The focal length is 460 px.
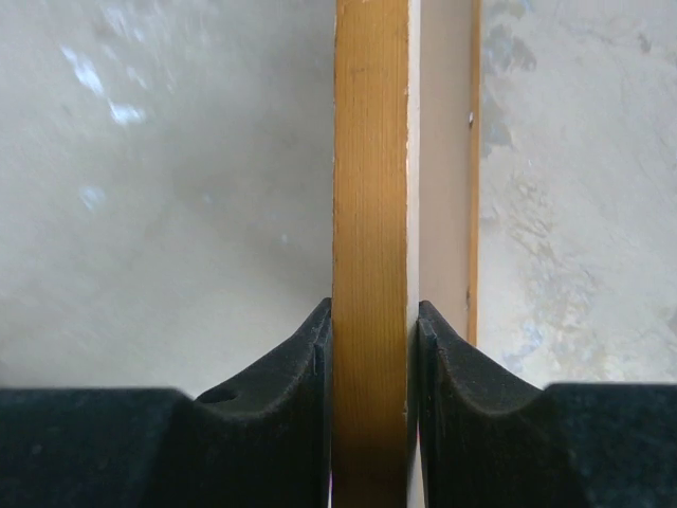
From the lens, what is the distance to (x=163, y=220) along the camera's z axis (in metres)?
0.38

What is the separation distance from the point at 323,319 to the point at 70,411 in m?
0.09

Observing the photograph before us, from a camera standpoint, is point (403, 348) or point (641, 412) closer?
point (641, 412)

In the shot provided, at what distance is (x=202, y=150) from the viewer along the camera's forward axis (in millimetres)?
391

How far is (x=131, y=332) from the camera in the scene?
388mm

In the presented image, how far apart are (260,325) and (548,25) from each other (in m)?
0.41

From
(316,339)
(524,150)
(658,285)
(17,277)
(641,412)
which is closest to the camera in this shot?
(641,412)

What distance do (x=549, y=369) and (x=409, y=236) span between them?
17.52 inches

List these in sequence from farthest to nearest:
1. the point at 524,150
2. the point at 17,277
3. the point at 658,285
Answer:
the point at 658,285 > the point at 524,150 > the point at 17,277

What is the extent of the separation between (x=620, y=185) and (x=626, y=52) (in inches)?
5.77

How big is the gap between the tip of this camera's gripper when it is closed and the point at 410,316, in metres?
0.04

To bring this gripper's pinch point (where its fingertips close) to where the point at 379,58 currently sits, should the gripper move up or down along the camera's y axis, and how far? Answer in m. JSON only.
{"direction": "up", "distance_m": 0.065}

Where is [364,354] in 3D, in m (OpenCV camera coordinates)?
(0.007, 0.025, 0.114)

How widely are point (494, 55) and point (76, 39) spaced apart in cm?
36.2

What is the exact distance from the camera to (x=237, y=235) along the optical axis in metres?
0.39

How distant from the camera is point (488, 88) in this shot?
0.44 meters

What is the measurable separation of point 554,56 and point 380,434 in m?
0.48

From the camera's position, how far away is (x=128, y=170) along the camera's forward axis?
381 mm

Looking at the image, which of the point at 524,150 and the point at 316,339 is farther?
the point at 524,150

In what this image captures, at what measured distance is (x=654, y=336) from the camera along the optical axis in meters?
0.51

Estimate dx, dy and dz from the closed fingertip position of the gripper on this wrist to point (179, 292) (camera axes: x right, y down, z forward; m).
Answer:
(-0.141, 0.014, 0.237)

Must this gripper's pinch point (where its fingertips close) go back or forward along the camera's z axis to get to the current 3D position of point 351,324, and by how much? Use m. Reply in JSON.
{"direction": "back", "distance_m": 0.034}

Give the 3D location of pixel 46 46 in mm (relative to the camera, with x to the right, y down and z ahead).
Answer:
(-217, -155, 364)

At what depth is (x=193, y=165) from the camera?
15.35 inches

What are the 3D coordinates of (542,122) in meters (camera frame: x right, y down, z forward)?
(0.211, -0.137, 0.460)

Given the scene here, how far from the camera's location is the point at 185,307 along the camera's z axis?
0.39 m
